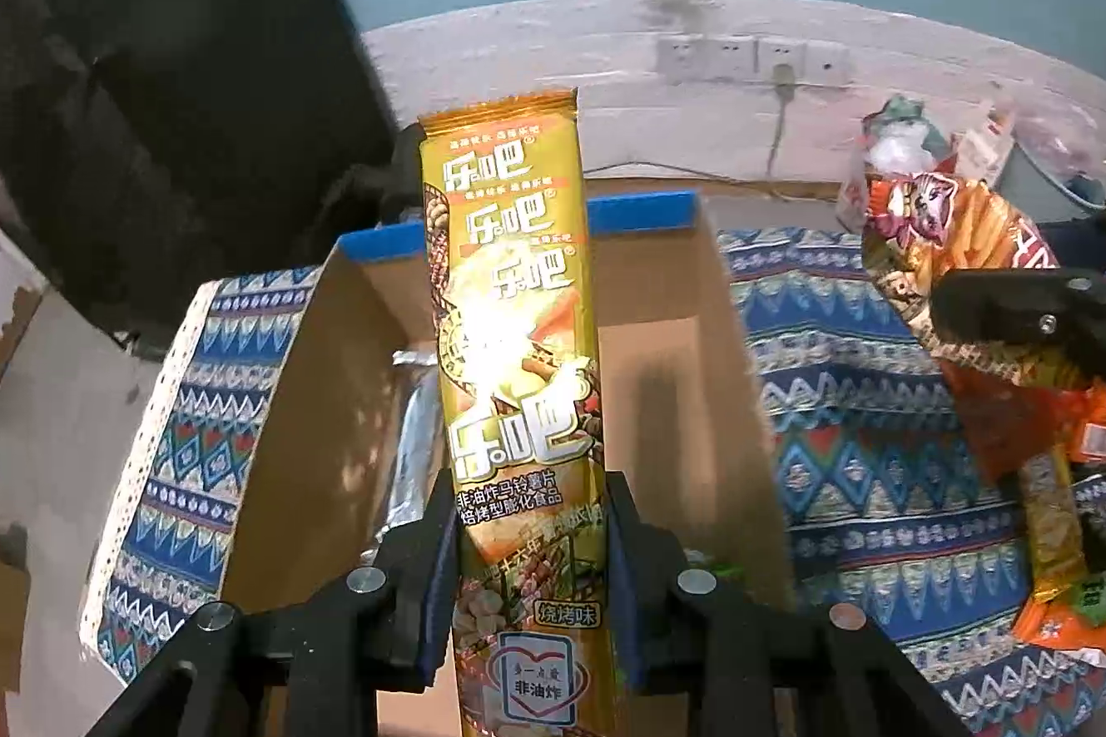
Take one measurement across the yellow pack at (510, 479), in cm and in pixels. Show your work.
Physical size ≈ 3.1 cm
Opposite edges: (452, 484), (605, 473)
Size in the image = √((605 − 452)² + (484 − 473)²) = 153 px
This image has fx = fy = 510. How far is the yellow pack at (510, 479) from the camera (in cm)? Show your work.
Distance from the camera = focal length × physical size / size in the image = 510 × 3.1 / 153 = 10.3 cm
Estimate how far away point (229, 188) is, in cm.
54.3
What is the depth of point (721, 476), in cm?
25.8
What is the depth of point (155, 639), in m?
0.258
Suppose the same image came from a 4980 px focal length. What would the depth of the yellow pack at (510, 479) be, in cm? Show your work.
Distance from the camera = focal length × physical size / size in the image = 4980 × 3.1 / 153 = 100.9 cm
